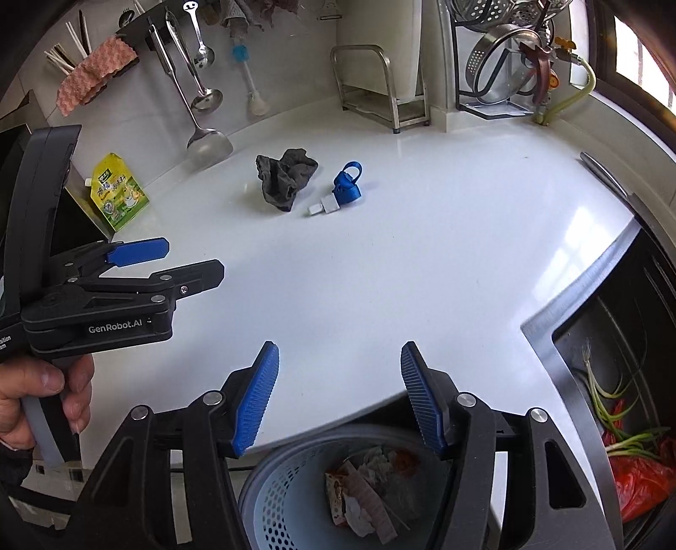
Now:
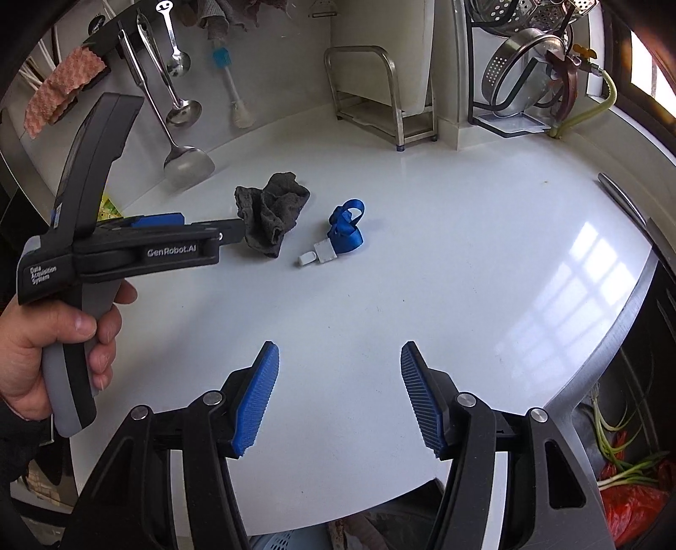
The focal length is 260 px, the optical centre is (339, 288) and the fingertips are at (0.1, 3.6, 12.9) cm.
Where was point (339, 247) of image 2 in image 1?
[341, 199]
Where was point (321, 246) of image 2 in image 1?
[327, 199]
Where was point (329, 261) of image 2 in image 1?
[333, 211]
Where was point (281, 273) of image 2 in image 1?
[293, 222]
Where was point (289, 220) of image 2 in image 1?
[301, 182]
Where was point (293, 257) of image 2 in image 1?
[303, 209]
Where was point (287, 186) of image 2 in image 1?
[298, 158]
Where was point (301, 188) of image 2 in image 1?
[310, 160]
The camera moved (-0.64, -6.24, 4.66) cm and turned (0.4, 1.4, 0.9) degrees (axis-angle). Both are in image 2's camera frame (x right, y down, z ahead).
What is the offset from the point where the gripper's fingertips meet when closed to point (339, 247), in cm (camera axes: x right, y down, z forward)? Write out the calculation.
Match in image 1: (341, 199)
Lens distortion: too large to triangulate
Depth ≈ 24.4 cm
Right of the camera = (x − centre x) × depth ÷ focal length = (339 − 339) × 24.4 ÷ 260 = 0.0 cm
Down from the camera = (y − centre y) × depth ÷ focal length = (247 − 288) × 24.4 ÷ 260 = -3.8 cm
From the fingertips = (right, down, depth) − fingertips = (0.0, -3.8, 24.4) − (0.1, 3.6, 12.9) = (-0.1, -7.4, 11.5) cm
Between the fingers? no
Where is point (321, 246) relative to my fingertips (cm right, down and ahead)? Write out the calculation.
Match in image 1: (327, 199)
Lens distortion: too large to triangulate
Depth ≈ 24.9 cm
Right of the camera = (x − centre x) × depth ÷ focal length = (321 − 339) × 24.9 ÷ 260 = -1.7 cm
Down from the camera = (y − centre y) × depth ÷ focal length = (246 − 288) × 24.9 ÷ 260 = -4.0 cm
From the fingertips = (right, down, depth) − fingertips = (-1.7, -4.0, 24.9) − (0.1, 3.6, 12.9) = (-1.8, -7.6, 12.0) cm
Between the fingers? no
